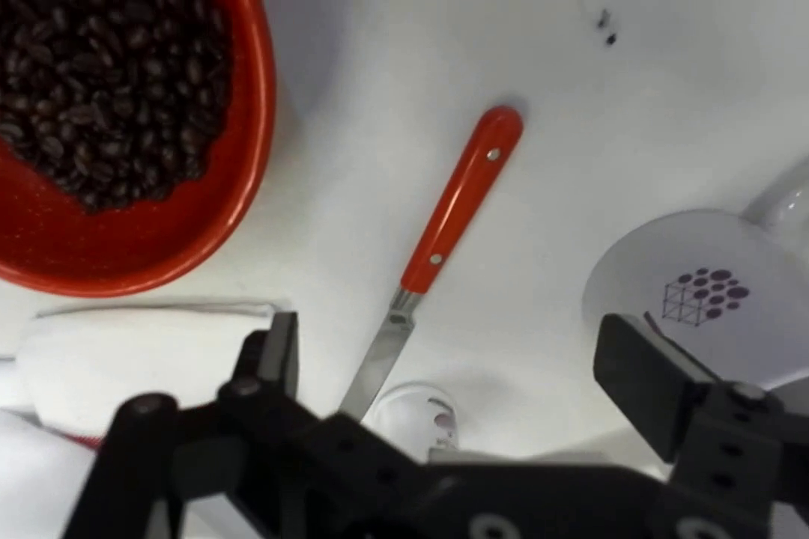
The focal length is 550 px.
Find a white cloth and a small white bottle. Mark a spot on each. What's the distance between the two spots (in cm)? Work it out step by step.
White cloth: at (146, 352), depth ≈ 28.9 cm
Small white bottle: at (416, 418), depth ≈ 30.2 cm
Difference in the image plane ≈ 14.8 cm
Depth difference = 30.2 - 28.9 = 1.3 cm
Straight-line distance = √(difference in the image plane² + depth difference²) = √(14.8² + 1.3²) = 14.9 cm
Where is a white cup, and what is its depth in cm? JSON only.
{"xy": [707, 292], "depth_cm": 19.8}
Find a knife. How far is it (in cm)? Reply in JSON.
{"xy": [458, 209], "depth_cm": 23.4}
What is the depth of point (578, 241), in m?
0.245
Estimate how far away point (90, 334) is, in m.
0.288
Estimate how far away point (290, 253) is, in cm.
26.2
